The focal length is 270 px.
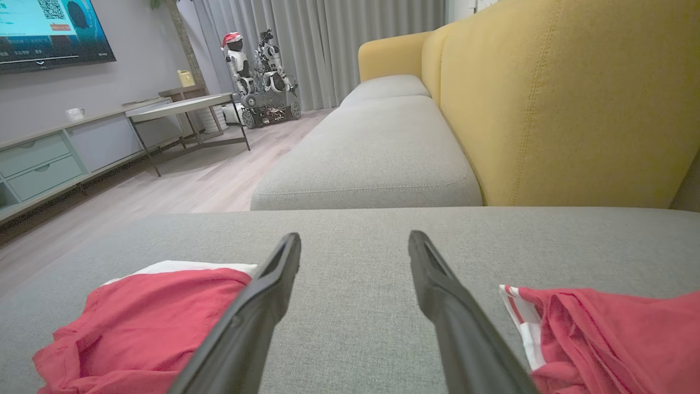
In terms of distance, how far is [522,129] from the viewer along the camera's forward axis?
0.457 meters

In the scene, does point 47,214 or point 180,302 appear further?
point 47,214

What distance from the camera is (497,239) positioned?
323 mm

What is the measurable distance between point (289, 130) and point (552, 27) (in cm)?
270.3

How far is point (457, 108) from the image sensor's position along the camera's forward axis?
0.902 metres

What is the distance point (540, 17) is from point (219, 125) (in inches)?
134.04

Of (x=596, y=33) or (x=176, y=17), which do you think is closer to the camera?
(x=596, y=33)

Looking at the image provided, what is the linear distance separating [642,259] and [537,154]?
244 mm

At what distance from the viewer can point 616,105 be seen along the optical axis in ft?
1.263

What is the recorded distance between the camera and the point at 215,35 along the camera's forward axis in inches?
135.90

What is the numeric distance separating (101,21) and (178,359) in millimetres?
3308

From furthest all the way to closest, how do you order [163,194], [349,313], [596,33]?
[163,194], [596,33], [349,313]

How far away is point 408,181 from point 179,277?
462 mm

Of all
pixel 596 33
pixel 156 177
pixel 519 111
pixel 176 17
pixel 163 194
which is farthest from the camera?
pixel 176 17

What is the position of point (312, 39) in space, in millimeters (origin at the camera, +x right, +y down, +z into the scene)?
(-475, -2243, 3323)

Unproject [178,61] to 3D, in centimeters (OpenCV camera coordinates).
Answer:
(-191.2, -175.1, 292.4)

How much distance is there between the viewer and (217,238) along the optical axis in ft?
1.386

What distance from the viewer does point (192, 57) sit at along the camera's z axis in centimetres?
298.0

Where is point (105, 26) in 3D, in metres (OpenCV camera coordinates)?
(-2.110, -1.660, 2.186)

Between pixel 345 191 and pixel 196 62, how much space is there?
3.472 meters

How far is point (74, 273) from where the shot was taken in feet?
1.319

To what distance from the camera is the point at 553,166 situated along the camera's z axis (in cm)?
45.5

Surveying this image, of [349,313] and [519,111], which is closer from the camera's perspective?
[349,313]
